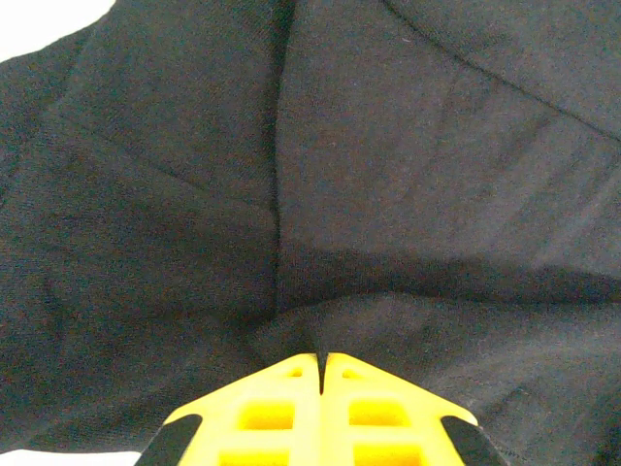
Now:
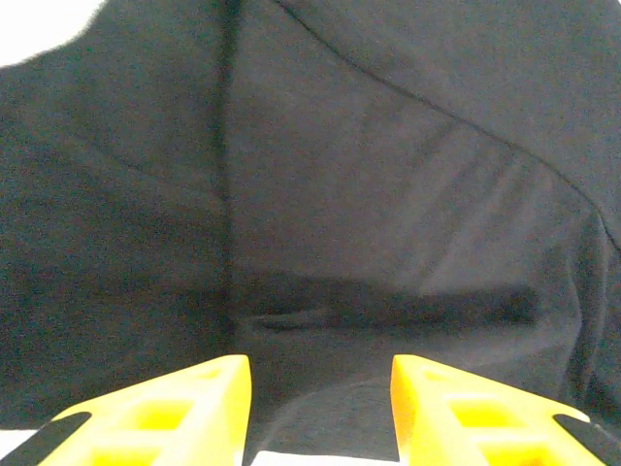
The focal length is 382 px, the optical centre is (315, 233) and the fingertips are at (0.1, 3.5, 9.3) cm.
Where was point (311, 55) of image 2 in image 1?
[384, 34]
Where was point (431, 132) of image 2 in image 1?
[523, 125]
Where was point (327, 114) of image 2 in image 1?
[398, 104]
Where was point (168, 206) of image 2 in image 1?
[211, 216]
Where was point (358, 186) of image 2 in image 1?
[429, 193]
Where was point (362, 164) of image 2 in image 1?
[435, 166]
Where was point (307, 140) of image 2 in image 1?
[371, 136]
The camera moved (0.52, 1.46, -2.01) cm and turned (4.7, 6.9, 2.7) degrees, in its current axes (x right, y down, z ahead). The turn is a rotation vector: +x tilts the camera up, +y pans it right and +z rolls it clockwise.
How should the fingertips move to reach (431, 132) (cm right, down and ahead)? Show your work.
In image 1: (523, 125)
Lens distortion: small
Without the rotation = (523, 125) rotated by (-4.7, -6.9, -2.7) degrees = (459, 155)
Shift in x = 459 - 431 = 28 px
Pixels from centre = 459 - 315 = 144 px
Depth = (focal length * move right - pixels from centre * move ahead) / shift = (382 * 0.52 - 144 * (-2.01)) / 28 = (198.64 - (-289.44)) / 28 = 488.08 / 28 = 17.4 cm
Right of the camera = (x - centre x) * depth / focal length = (431 - 315) * 17.4 / 382 = 5.3 cm
Down from the camera = (y - centre y) * depth / focal length = (132 - 233) * 17.4 / 382 = -4.6 cm
From the fingertips = (right, down, depth) - fingertips = (5.3, -4.6, 17.4) - (0.1, 3.5, 9.3) = (5.2, -8.1, 8.1) cm
Between the fingers? no
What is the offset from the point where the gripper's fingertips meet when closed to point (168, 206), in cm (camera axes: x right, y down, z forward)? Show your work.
In image 1: (211, 216)
Lens distortion: small
Without the rotation = (211, 216) rotated by (-4.7, -6.9, -2.7) degrees = (160, 254)
Shift in y = 254 - 206 = 48 px
Pixels from centre = 254 - 233 = 21 px
Depth = (focal length * move down - pixels from centre * move ahead) / shift = (382 * 1.46 - 21 * (-2.01)) / 48 = (557.72 - (-42.21)) / 48 = 599.93 / 48 = 12.5 cm
Right of the camera = (x - centre x) * depth / focal length = (168 - 315) * 12.5 / 382 = -4.8 cm
Down from the camera = (y - centre y) * depth / focal length = (206 - 233) * 12.5 / 382 = -0.9 cm
From the fingertips = (right, down, depth) - fingertips = (-4.8, -0.9, 12.5) - (0.1, 3.5, 9.3) = (-4.9, -4.4, 3.2) cm
Between the fingers? no
